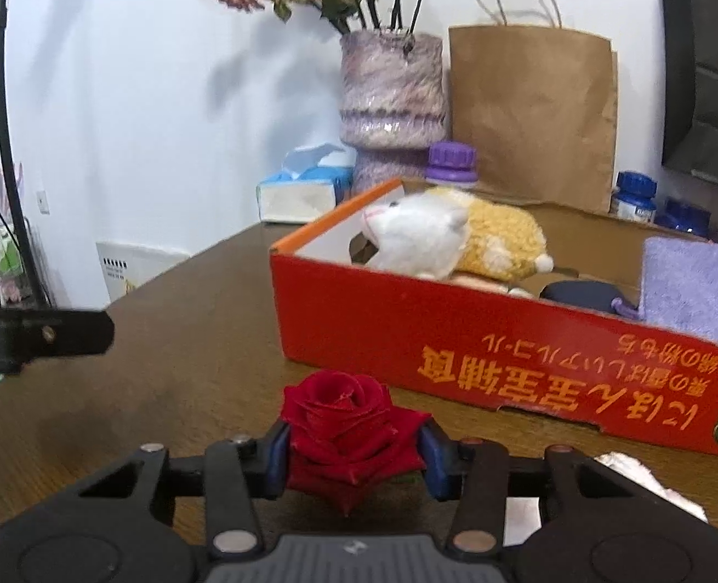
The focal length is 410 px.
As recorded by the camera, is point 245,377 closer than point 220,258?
Yes

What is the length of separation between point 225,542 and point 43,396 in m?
0.246

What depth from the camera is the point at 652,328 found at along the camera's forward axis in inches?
5.59

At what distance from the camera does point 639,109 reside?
1.295 ft

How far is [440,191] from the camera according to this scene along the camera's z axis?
28.6cm

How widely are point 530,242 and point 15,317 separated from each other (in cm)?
27.7

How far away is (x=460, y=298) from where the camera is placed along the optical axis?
17.6 cm

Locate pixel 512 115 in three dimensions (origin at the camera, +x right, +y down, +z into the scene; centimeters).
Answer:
(17.6, -20.7, 41.7)

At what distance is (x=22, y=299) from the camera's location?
1220mm

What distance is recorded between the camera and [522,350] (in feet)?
0.572

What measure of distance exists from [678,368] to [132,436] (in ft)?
0.900

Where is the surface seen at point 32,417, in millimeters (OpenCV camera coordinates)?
(-207, 74, 187)

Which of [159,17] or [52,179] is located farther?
[52,179]

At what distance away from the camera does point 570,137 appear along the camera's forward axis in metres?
0.391

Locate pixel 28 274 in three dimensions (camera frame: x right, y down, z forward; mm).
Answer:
(-580, -45, 542)

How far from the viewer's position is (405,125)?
433 millimetres

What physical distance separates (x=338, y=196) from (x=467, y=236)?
272 mm

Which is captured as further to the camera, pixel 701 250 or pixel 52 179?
pixel 52 179

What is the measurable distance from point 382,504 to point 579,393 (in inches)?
4.19

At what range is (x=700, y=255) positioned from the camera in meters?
0.230

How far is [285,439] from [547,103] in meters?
0.447

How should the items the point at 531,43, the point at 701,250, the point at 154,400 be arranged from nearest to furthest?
1. the point at 154,400
2. the point at 701,250
3. the point at 531,43

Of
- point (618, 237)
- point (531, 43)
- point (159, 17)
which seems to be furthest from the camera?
point (159, 17)
